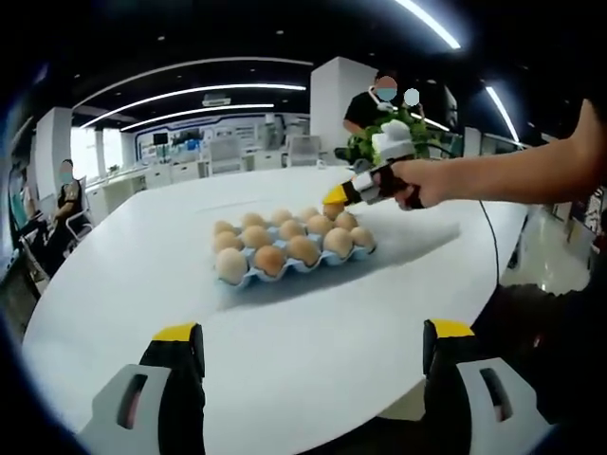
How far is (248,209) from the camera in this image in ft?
1.703

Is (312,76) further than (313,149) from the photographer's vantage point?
Yes

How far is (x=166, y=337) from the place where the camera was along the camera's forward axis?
7.1 centimetres

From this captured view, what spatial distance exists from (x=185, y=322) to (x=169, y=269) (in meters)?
0.130

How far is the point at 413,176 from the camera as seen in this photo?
27.1cm

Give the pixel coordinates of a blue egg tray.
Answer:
[293,266]

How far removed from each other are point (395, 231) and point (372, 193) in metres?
0.144

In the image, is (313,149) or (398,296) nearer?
(398,296)

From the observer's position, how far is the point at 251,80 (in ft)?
11.962

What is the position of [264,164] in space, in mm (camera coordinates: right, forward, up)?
(-652, 2700, 949)

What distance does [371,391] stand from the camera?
0.417ft

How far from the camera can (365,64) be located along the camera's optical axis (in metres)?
2.672

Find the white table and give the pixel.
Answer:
(123, 275)

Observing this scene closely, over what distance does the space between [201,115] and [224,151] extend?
14.809 feet

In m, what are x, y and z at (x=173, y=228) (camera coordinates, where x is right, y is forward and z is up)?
(-0.334, 0.410, 0.006)

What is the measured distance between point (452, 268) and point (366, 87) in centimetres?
383.5

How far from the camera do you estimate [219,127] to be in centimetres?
554.6

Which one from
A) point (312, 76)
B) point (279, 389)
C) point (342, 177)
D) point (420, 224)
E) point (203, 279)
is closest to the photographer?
point (279, 389)

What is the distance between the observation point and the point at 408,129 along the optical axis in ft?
0.940
